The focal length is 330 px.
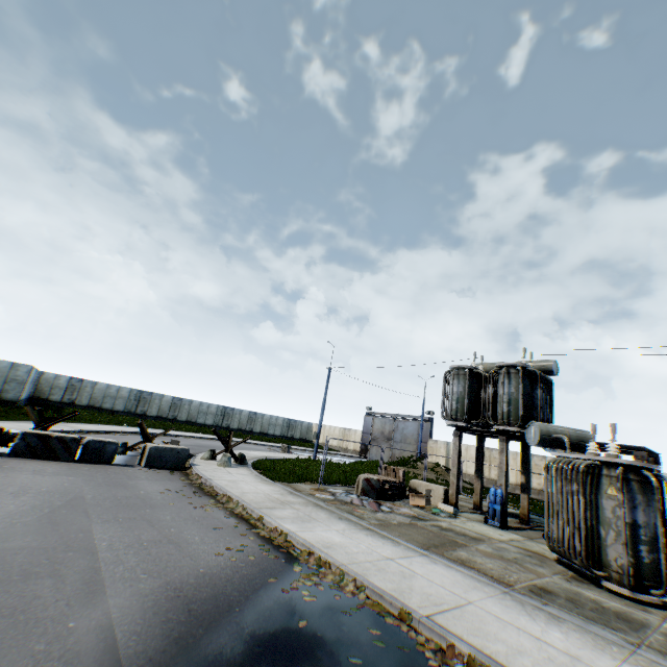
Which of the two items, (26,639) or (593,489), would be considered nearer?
(26,639)

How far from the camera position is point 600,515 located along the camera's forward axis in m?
8.27

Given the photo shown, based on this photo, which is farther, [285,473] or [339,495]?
[285,473]

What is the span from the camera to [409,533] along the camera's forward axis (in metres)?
9.73

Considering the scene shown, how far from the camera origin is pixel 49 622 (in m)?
3.79

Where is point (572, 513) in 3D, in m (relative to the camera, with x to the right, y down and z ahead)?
(6.61, 4.97, 9.21)

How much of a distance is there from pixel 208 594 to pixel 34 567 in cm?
254

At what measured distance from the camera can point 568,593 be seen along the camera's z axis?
710 centimetres

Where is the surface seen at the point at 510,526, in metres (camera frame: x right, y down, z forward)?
(7.02, 7.69, 13.26)

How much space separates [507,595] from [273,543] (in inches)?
190

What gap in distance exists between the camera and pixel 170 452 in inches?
557

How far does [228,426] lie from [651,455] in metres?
45.3

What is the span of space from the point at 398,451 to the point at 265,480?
101 feet

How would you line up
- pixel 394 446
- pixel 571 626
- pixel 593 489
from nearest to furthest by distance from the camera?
pixel 571 626, pixel 593 489, pixel 394 446

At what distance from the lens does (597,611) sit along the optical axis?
6.42m

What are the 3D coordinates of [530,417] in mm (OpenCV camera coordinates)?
(8545, 3630, 14430)

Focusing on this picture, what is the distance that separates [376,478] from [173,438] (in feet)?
64.6

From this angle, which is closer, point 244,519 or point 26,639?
point 26,639

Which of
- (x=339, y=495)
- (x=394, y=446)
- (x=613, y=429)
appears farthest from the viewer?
(x=394, y=446)

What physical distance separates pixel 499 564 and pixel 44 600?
909cm

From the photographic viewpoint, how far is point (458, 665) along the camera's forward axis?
4.29 metres

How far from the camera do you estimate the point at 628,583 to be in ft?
23.9

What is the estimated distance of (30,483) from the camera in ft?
28.8
